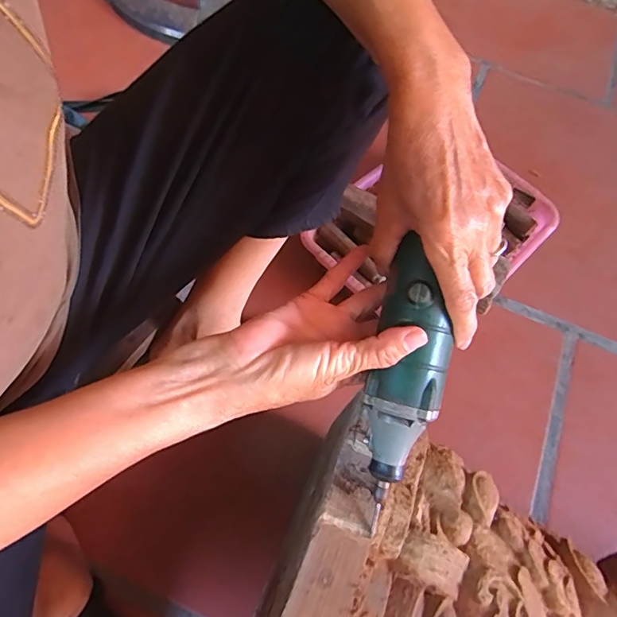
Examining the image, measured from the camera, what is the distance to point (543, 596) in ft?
1.110

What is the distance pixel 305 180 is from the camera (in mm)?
379

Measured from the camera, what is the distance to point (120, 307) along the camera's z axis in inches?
15.08

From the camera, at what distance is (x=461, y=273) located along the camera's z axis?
11.03 inches

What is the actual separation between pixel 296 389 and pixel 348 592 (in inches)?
5.56

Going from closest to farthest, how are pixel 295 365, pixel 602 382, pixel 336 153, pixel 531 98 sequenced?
pixel 295 365 < pixel 336 153 < pixel 602 382 < pixel 531 98

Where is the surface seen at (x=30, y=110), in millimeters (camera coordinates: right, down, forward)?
(-125, -89, 206)

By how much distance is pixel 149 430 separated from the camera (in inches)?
10.68

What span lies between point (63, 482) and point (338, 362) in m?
0.170

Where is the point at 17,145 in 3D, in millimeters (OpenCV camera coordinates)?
(-126, -71, 199)

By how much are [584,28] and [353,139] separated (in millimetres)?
1006

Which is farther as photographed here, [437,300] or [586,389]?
[586,389]

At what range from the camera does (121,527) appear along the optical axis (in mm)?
511

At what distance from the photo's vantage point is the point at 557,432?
591 mm

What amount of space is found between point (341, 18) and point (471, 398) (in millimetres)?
474

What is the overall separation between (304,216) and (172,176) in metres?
0.120

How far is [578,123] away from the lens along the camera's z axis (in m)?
0.866

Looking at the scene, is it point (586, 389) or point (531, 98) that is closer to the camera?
point (586, 389)

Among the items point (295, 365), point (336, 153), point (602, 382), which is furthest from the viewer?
point (602, 382)

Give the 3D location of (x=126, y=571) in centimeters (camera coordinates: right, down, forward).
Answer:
(-19.4, 27.9, 48.7)

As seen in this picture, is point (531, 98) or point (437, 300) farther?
point (531, 98)

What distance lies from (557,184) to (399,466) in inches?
26.33

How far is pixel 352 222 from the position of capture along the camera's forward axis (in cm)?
60.3
